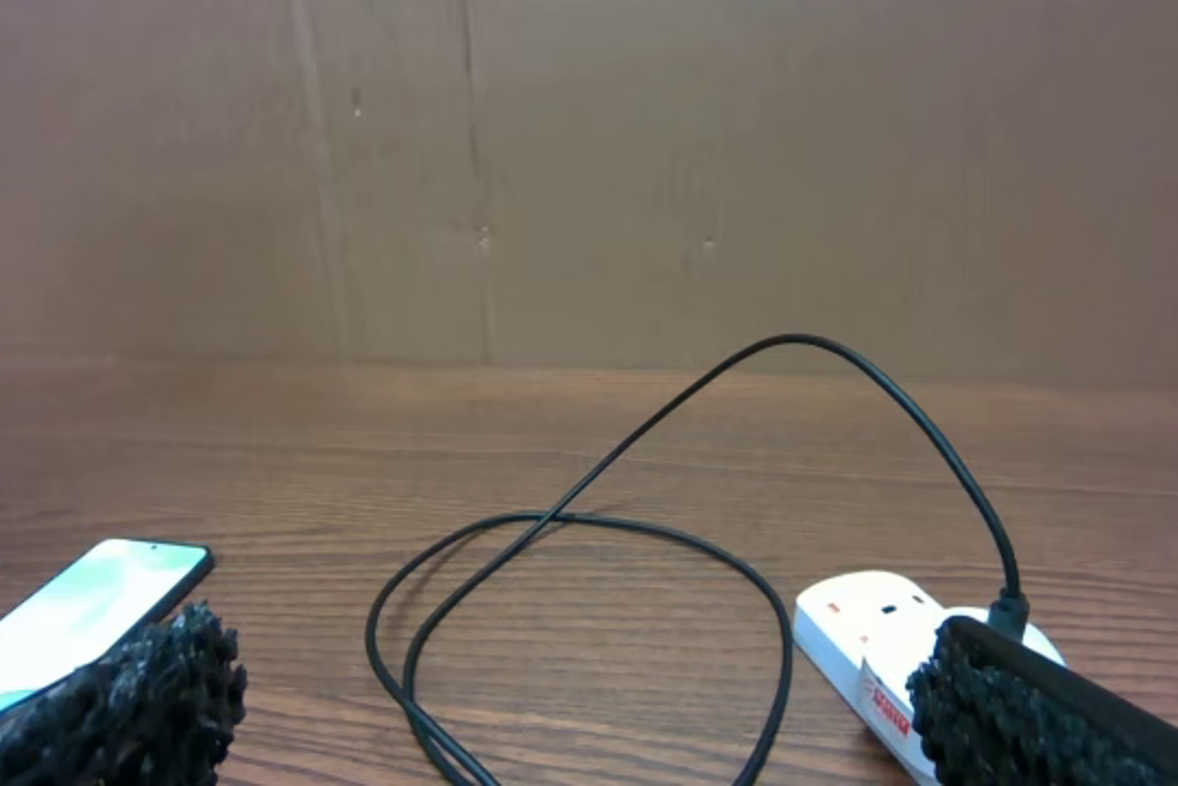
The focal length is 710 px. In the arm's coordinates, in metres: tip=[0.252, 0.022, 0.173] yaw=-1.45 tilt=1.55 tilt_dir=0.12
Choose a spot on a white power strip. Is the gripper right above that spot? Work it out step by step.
White power strip: at (869, 618)
Where the gripper would land: below the image
Offset right in the image ≈ 0.121 m
Offset up in the image ≈ 0.171 m
Image right, in the arm's axes = (cos(yaw), sin(yaw)) = (cos(-1.45), sin(-1.45)) = (0.121, -0.993)
Image up, in the arm's axes = (-sin(yaw), cos(yaw)) = (0.993, 0.121)
Move = offset right · image right + offset up · image up = 0.121 · (0.121, -0.993) + 0.171 · (0.993, 0.121) = (0.184, -0.099) m
Target = tip + move = (0.252, 0.022) + (0.184, -0.099) = (0.436, -0.077) m
Distance to move = √(0.184² + (-0.099)²) = 0.209 m
Lined up (within 0.02 m)? 0.209 ≥ 0.02, so no
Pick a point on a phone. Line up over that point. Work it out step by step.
Phone: at (131, 577)
Where the gripper would land: below the image
Offset right in the image ≈ -0.253 m
Offset up in the image ≈ 0.225 m
Image right, in the arm's axes = (cos(yaw), sin(yaw)) = (cos(-1.45), sin(-1.45)) = (0.121, -0.993)
Image up, in the arm's axes = (-sin(yaw), cos(yaw)) = (0.993, 0.121)
Move = offset right · image right + offset up · image up = -0.253 · (0.121, -0.993) + 0.225 · (0.993, 0.121) = (0.193, 0.278) m
Target = tip + move = (0.252, 0.022) + (0.193, 0.278) = (0.445, 0.300) m
Distance to move = √(0.193² + 0.278²) = 0.338 m
Lined up before the move (within 0.02 m)? 0.338 ≥ 0.02, so no
